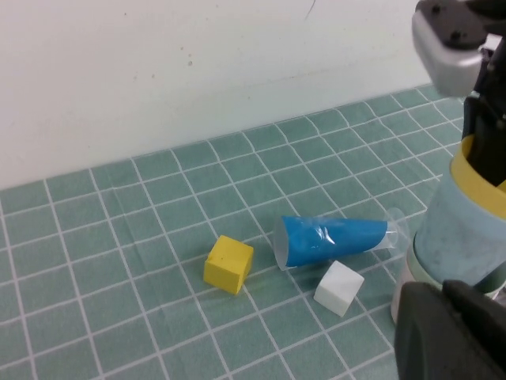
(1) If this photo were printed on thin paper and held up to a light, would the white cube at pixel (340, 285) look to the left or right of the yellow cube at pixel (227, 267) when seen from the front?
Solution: right
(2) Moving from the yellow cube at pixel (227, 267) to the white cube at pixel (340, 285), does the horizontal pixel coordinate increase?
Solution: yes
